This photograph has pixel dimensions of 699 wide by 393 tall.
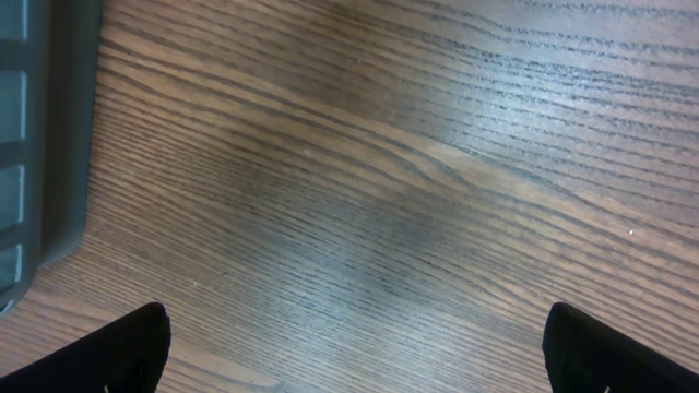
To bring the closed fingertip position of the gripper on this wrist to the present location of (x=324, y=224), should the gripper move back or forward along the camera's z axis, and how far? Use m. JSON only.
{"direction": "forward", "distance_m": 0.085}

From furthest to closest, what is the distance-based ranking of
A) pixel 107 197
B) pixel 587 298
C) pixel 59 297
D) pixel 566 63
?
pixel 59 297 → pixel 107 197 → pixel 587 298 → pixel 566 63

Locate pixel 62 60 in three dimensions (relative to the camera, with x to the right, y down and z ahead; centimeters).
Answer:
(-12.9, -6.1, 15.7)

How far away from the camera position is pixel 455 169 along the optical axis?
0.164 m

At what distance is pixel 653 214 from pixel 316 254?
6.21 inches

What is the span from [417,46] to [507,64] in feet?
0.126

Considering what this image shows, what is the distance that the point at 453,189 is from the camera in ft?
0.546

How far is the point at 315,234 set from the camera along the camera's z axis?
0.183m

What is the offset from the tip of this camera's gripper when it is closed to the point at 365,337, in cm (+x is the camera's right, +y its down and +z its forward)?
(0.9, 4.4, 10.1)

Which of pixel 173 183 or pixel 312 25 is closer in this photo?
pixel 312 25

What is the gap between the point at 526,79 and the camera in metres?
0.149

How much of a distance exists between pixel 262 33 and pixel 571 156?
14.8 centimetres

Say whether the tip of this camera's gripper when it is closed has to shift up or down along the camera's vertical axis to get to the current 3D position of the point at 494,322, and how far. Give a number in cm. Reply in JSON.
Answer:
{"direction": "down", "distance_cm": 3.1}

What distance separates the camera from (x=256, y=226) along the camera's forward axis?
0.187 m

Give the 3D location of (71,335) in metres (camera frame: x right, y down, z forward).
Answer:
(-0.183, 0.090, 0.229)

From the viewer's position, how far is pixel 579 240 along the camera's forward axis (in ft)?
0.539

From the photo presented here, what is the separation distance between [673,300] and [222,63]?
9.44 inches

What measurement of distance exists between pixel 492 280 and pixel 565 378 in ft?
0.322

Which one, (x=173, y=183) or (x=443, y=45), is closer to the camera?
(x=443, y=45)

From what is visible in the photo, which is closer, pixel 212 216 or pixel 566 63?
pixel 566 63

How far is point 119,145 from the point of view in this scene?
0.185 meters

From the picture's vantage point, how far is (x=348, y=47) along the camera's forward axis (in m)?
0.156

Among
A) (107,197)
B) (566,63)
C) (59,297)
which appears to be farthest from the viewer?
(59,297)

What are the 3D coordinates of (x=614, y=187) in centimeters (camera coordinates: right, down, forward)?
(11.7, -0.5, 15.6)

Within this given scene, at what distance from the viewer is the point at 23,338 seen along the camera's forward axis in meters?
0.236

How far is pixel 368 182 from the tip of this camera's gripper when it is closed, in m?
0.087
